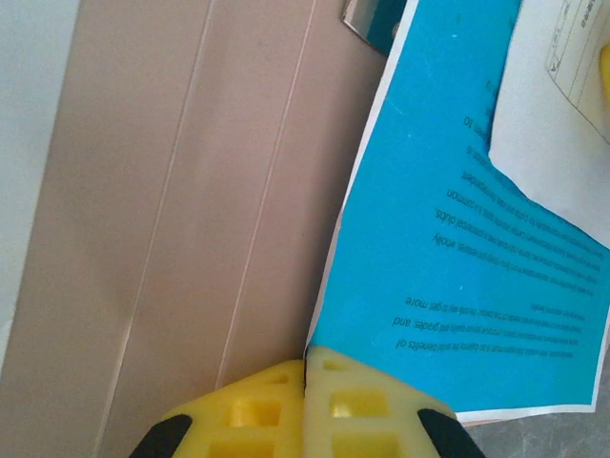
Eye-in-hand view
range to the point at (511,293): 0.14 m
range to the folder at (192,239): 0.08 m
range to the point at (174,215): 0.07 m
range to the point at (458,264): 0.12 m
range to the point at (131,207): 0.07 m
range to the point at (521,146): 0.13 m
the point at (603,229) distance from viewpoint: 0.17 m
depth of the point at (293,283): 0.09 m
